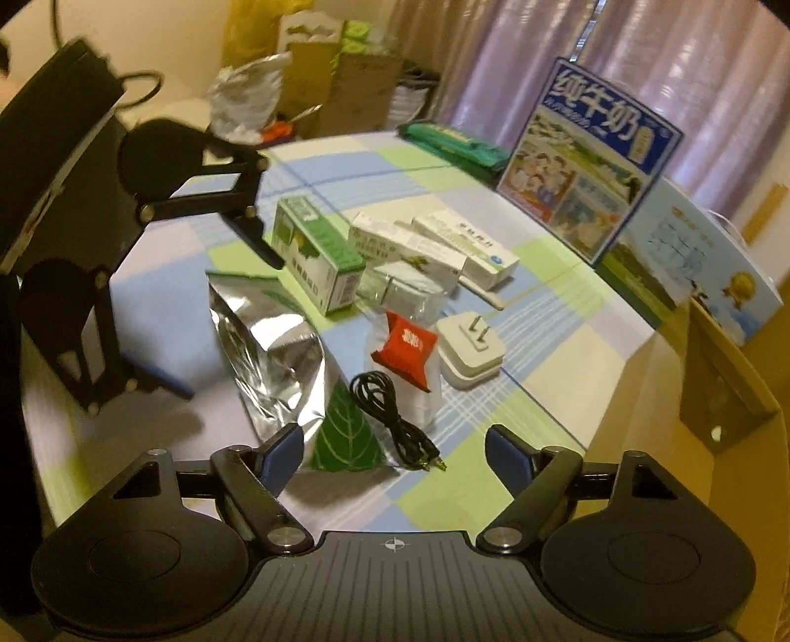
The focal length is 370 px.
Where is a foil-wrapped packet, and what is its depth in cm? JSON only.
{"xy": [286, 375], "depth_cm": 23.8}
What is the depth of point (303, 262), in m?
0.322
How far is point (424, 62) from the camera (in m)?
1.402
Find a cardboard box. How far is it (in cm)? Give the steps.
Position in the image: (376, 239)
Opposite edges: (349, 228), (460, 274)
Size in the image = √((460 − 349)² + (274 − 228)²) = 120 px
Physical size ≈ 12.3 cm
Distance from the camera = focal length × physical size / size in the image = 370 × 12.3 / 120 = 37.9 cm
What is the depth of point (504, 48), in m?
1.115
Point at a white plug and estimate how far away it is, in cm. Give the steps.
Position in the image: (470, 346)
Opposite edges: (460, 314), (479, 382)
Size in the image = √((479 − 460)² + (382 − 314)²) = 71 px
Physical size ≈ 6.5 cm
Distance from the camera = focal length × physical size / size in the image = 370 × 6.5 / 71 = 33.9 cm
